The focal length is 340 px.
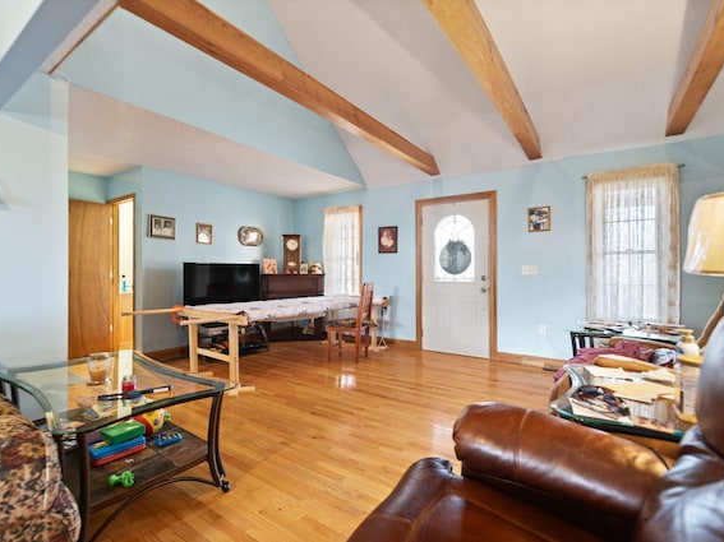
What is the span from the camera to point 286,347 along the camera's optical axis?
494 cm

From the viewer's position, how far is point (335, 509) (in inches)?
61.3

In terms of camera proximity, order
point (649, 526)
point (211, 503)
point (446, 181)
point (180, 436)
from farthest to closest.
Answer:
1. point (446, 181)
2. point (180, 436)
3. point (211, 503)
4. point (649, 526)

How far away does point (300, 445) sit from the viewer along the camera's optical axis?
2.12m

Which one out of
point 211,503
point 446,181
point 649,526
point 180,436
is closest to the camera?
point 649,526

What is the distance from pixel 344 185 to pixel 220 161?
75.3 inches

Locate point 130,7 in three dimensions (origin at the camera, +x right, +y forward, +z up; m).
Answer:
(-1.15, 1.66, 1.32)

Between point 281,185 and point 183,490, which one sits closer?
point 183,490

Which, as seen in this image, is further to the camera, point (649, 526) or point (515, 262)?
point (515, 262)

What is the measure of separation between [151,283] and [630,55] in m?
5.44

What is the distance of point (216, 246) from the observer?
491 centimetres

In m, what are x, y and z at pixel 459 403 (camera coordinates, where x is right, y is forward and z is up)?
(0.81, 2.82, -1.11)

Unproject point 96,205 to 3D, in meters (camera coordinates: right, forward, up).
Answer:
(-3.46, 4.35, 0.85)

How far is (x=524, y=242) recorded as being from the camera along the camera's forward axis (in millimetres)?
4120

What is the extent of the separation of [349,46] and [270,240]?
10.5ft

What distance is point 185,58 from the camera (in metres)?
3.05

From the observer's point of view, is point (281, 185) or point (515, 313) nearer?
point (515, 313)

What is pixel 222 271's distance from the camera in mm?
4615

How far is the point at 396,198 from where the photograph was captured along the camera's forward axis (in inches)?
202

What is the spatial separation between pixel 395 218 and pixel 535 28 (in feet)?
9.19

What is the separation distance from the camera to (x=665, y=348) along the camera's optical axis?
2147mm

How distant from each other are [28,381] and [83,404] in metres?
0.56

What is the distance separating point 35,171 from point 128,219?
3.67 meters
